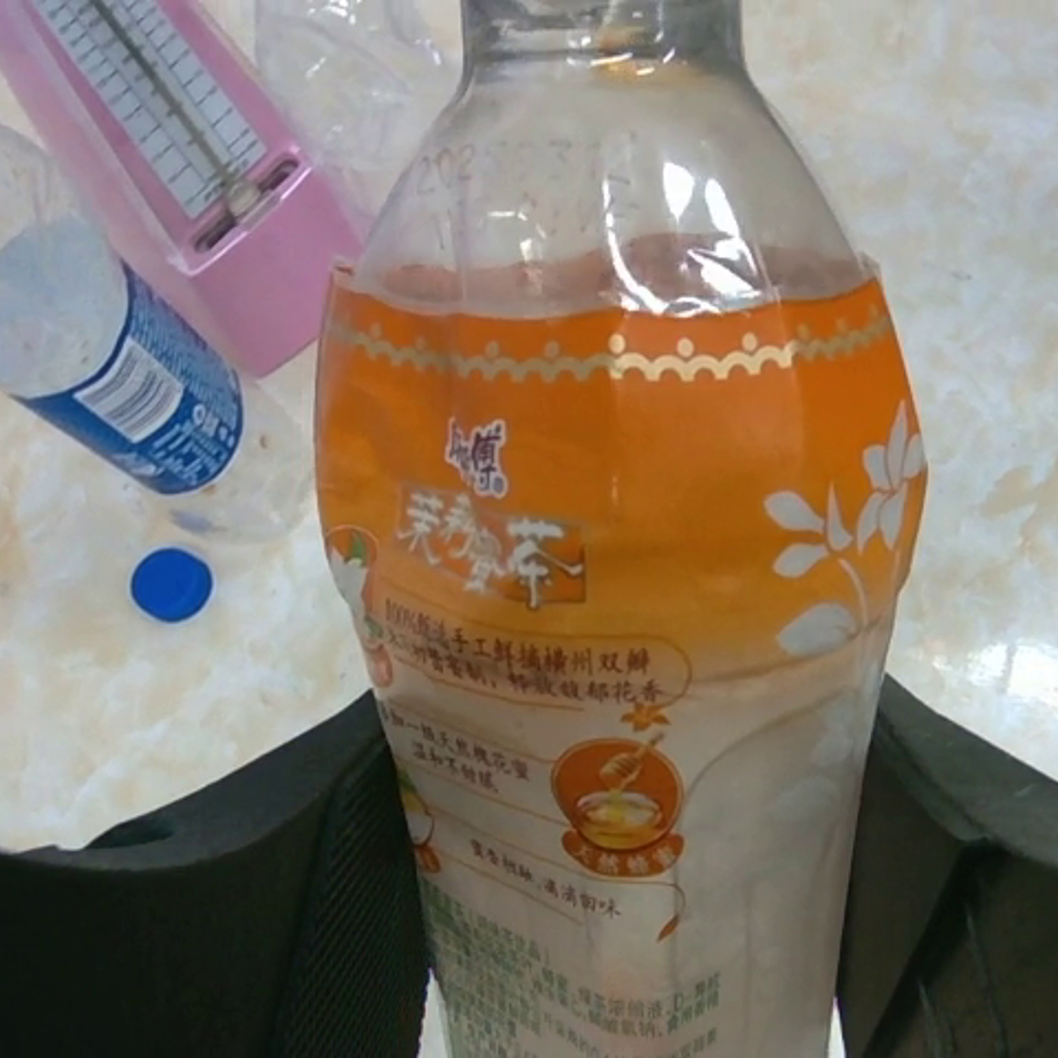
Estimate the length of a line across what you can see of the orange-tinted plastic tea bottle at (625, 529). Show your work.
Real size ≈ 5.6 cm
Edges: (327, 529), (915, 529)
Size in pixels = 915 - 327 = 588 px
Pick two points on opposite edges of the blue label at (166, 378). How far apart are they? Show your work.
Real size ≈ 5.2 cm
Edges: (105, 457), (200, 335)
Size in pixels = √((200 - 105)² + (457 - 335)²) = 155 px
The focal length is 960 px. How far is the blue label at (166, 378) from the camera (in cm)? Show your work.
Distance = focal length × real size / size in pixels = 960 × 5.2 / 155 = 32.2 cm
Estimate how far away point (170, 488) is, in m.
0.342
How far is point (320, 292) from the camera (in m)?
0.429
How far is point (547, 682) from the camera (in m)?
0.081
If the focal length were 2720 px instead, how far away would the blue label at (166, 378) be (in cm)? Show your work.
Distance = focal length × real size / size in pixels = 2720 × 5.2 / 155 = 91.3 cm
